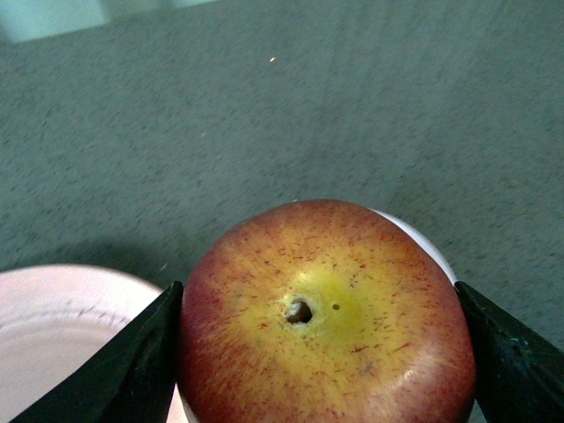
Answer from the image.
Query: When you look at this picture and think about how far things are from the camera, which would you say is nearer, the point at 254,15 or the point at 103,371?
a: the point at 103,371
b: the point at 254,15
Result: a: the point at 103,371
Query: Give me the difference in range between the point at 538,206 and the point at 444,385, the first being farther.
a: 2.2 inches
b: 4.6 inches
c: 9.5 inches
d: 1.1 inches
Result: c: 9.5 inches
Query: what is distance of the point at 289,82 to the camera
a: 14.2 inches
b: 26.3 inches
Result: a: 14.2 inches
Query: Depth of the point at 490,352 from the viewer?
a: 1.6 inches
b: 6.3 inches
c: 3.1 inches
Result: c: 3.1 inches
Query: What is the distance between the camera and the point at 479,378?
a: 6.9 inches
b: 3.3 inches
Result: b: 3.3 inches
